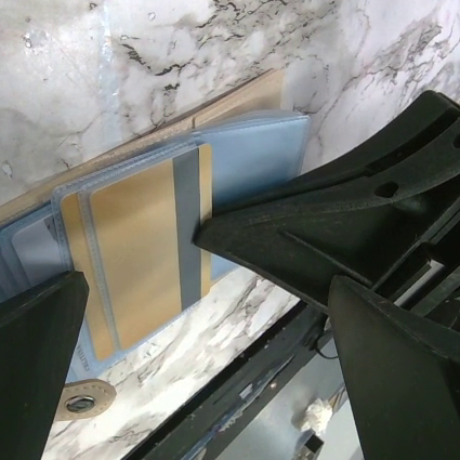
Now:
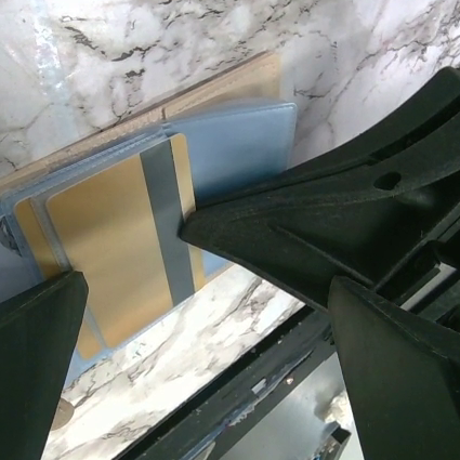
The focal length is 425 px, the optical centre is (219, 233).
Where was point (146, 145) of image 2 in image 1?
[178, 151]
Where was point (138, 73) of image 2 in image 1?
[174, 86]
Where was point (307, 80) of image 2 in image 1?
[304, 98]
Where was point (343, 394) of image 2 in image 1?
[320, 400]
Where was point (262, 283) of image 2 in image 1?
[256, 286]
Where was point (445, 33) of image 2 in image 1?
[411, 60]
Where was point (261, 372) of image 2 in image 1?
[248, 377]
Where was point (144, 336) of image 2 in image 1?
[156, 337]
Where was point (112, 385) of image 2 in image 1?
[123, 386]
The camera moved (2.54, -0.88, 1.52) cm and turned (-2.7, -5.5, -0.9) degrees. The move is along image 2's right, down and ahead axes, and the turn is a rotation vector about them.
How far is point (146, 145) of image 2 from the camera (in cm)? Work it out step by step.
Same point in image 1: (178, 151)
Lens distortion: small
With the camera's turn undone = (178, 151) rotated by (2.7, 5.5, 0.9) degrees = (220, 130)
Disparity in x = 220 - 146 = 74 px
Pixels from centre = 220 - 219 = 1 px
Depth = (focal length * move right - pixels from centre * move ahead) / disparity = (425 * 2.54 - 1 * 1.52) / 74 = (1079.5 - 1.52) / 74 = 1077.98 / 74 = 14.6 cm
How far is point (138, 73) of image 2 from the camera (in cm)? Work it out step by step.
Same point in image 1: (174, 86)
Lens distortion: small
With the camera's turn undone = (174, 86) rotated by (2.7, 5.5, 0.9) degrees = (217, 64)
Disparity in x = 217 - 138 = 79 px
Pixels from centre = 217 - 219 = -2 px
Depth = (focal length * move right - pixels from centre * move ahead) / disparity = (425 * 2.54 - (-2) * 1.52) / 79 = (1079.5 - (-3.04)) / 79 = 1082.54 / 79 = 13.7 cm
